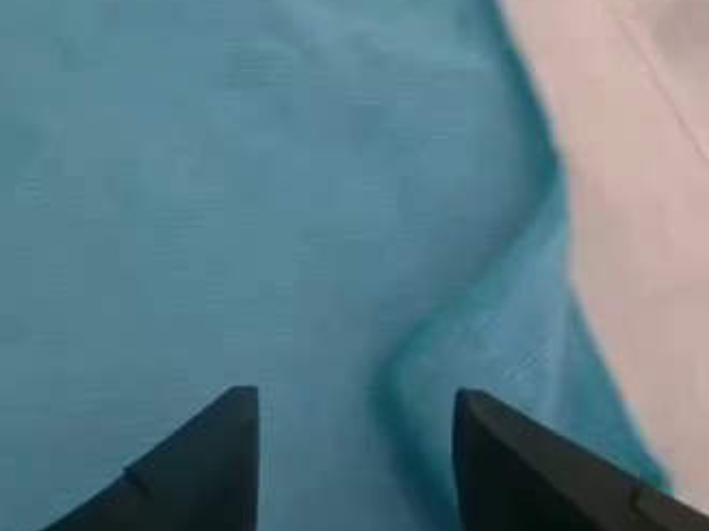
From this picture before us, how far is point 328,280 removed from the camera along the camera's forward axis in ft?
0.544

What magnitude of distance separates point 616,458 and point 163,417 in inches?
4.27

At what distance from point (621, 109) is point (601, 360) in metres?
0.092

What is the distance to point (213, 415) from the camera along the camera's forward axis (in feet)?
0.294

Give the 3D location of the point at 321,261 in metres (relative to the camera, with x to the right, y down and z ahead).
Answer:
(-0.008, -0.001, 0.168)

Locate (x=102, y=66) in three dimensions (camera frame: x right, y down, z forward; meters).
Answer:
(-0.063, -0.050, 0.172)

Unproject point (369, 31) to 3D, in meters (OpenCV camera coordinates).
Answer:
(0.004, -0.069, 0.209)

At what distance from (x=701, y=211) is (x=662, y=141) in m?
0.026

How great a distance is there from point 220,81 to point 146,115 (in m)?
0.023

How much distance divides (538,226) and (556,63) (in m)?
0.067

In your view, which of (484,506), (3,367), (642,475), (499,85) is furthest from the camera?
(499,85)

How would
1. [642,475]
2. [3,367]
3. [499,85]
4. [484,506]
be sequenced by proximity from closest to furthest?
1. [484,506]
2. [3,367]
3. [642,475]
4. [499,85]

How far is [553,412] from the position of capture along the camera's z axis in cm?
17.2

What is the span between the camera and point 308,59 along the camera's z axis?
19.6 centimetres

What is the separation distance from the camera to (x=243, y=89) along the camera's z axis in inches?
7.23

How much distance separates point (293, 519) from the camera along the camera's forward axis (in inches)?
5.44

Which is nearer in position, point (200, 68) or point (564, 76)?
point (200, 68)

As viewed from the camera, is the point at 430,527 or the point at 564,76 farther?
the point at 564,76

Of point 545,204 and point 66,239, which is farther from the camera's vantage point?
point 545,204

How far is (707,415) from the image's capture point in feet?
0.617

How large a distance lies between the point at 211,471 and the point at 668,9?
26.2 centimetres

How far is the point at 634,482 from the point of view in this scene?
76 millimetres

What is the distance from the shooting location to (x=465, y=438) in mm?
99
